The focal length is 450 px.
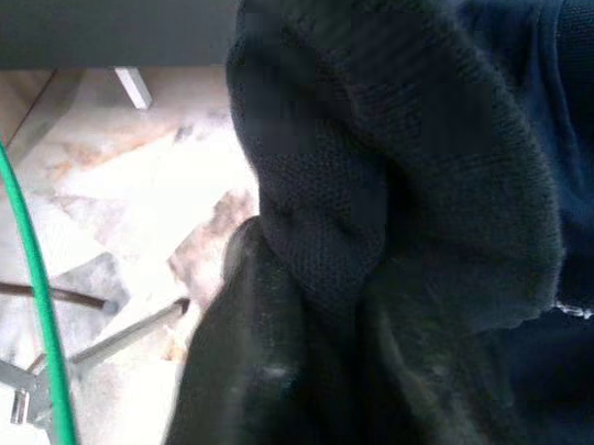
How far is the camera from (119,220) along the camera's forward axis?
3.125 feet

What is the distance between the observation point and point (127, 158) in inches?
41.40

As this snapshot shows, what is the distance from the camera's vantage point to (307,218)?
6.8cm

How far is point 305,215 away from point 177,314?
790 millimetres

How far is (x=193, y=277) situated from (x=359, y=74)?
2.710 feet

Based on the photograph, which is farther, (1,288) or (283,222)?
(1,288)

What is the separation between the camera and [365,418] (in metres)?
0.066

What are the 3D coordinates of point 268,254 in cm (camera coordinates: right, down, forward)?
(-0.5, 0.5, 7.2)

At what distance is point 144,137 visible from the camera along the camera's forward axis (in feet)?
3.538

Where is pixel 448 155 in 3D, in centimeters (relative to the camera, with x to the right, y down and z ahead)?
(2.3, -1.0, 6.6)

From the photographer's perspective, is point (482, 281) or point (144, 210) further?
point (144, 210)

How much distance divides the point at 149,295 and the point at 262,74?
835 millimetres

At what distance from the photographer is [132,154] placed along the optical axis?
41.55 inches

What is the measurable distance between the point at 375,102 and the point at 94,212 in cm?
102.3

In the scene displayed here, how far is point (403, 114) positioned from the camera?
0.063m

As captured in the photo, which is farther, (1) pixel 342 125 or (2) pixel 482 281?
(2) pixel 482 281

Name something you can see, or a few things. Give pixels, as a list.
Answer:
- green hanger (30,244)

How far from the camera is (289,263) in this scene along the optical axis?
6.9cm
